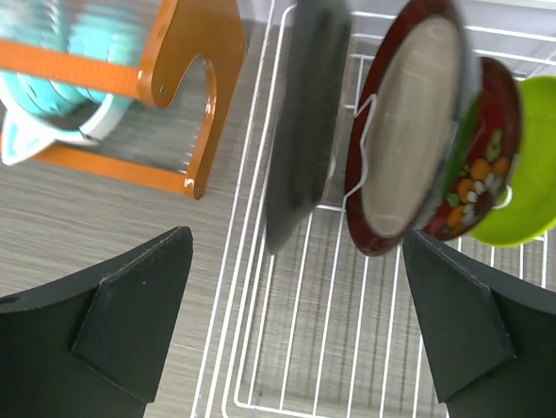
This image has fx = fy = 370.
Keeping the gripper fixed, to line up with it the maroon-rimmed plate at (423, 82) would have to be pushed in this view to the left.
Carrying the rack at (314, 337) to the maroon-rimmed plate at (423, 82) means a horizontal move to the right in the frame.
The way the maroon-rimmed plate at (423, 82) must go, vertically in the frame, to land at the rack at (314, 337) is down.
